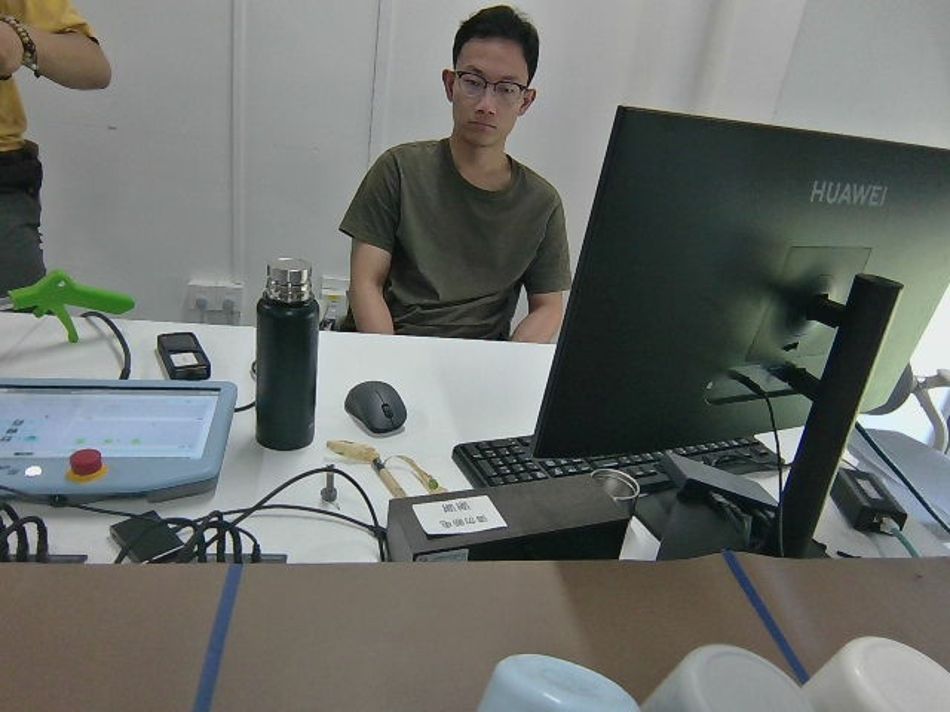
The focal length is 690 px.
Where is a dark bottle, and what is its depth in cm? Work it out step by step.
Position in the image: (288, 312)
Edge pixels: (284, 450), (289, 258)
Size in pixels = √((289 - 284)² + (450 - 258)²) = 192 px
Physical size ≈ 23.2 cm
Depth = focal length × physical size / size in pixels = 690 × 23.2 / 192 = 83.4 cm
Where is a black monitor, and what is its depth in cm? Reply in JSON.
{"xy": [723, 226], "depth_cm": 58.1}
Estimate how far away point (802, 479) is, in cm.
67.4
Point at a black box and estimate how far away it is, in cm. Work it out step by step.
Position in the image: (566, 518)
Edge pixels: (387, 522), (629, 516)
Size in pixels = √((629 - 387)² + (522 - 516)²) = 242 px
Physical size ≈ 23.9 cm
Depth = focal length × physical size / size in pixels = 690 × 23.9 / 242 = 68.1 cm
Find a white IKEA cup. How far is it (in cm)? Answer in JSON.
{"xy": [529, 683], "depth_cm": 24.7}
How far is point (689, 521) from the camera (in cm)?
73.6
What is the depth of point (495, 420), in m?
0.97
